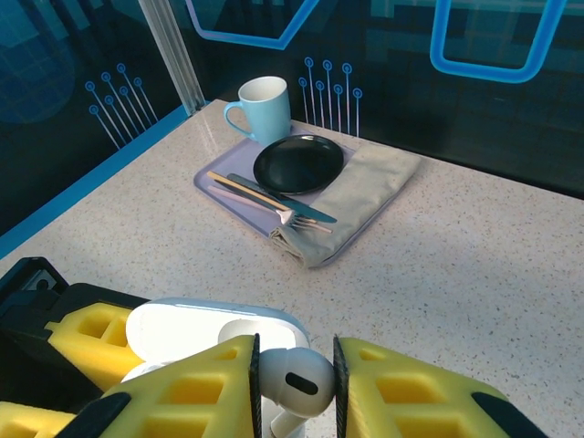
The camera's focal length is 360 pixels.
How far is the point at (469, 68) from where the picture was taken? Round it.
About 0.47 m.
In this image, which is closer: the small white earbud at (295, 380) or the point at (34, 356)?
The closer one is the small white earbud at (295, 380).
How far does the camera sit from the point at (243, 310)? Round it.
It's 0.11 m away.
